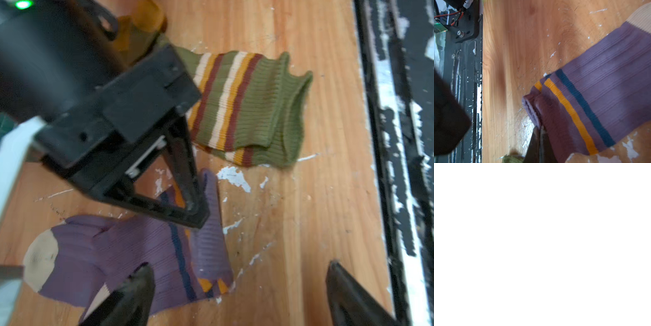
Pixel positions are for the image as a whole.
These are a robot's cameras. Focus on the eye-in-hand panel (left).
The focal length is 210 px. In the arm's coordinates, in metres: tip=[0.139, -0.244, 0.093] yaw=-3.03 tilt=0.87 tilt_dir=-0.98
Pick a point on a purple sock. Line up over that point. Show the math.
Purple sock: at (127, 253)
Where the gripper would land: (284, 250)
Offset right in the picture ≈ -0.172 m
Offset up in the picture ≈ -0.012 m
Picture right, in the arm's axes = (cos(yaw), sin(yaw)) = (cos(-3.03), sin(-3.03)) = (-0.994, -0.111)
Picture up, in the arm's axes = (-sin(yaw), cos(yaw)) = (0.111, -0.994)
Move = offset right × picture right + offset up × picture up = -0.172 × (-0.994, -0.111) + (-0.012) × (0.111, -0.994) = (0.170, 0.031) m
New position = tip + move = (0.139, -0.244) + (0.170, 0.031) = (0.309, -0.213) m
Distance to move = √(0.170² + 0.031²) = 0.173 m
Lined up to begin with (within 0.02 m)? 0.173 ≥ 0.02, so no
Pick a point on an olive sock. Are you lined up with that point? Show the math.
Olive sock: at (244, 102)
Where the gripper would land: (284, 250)
Offset right in the picture ≈ -0.027 m
Offset up in the picture ≈ 0.120 m
Picture right, in the arm's axes = (cos(yaw), sin(yaw)) = (cos(-3.03), sin(-3.03)) = (-0.994, -0.111)
Picture up, in the arm's axes = (-sin(yaw), cos(yaw)) = (0.111, -0.994)
Move = offset right × picture right + offset up × picture up = -0.027 × (-0.994, -0.111) + 0.120 × (0.111, -0.994) = (0.040, -0.116) m
New position = tip + move = (0.139, -0.244) + (0.040, -0.116) = (0.179, -0.360) m
Distance to move = √(0.040² + (-0.116)²) = 0.123 m
Lined up (within 0.02 m)? 0.123 ≥ 0.02, so no
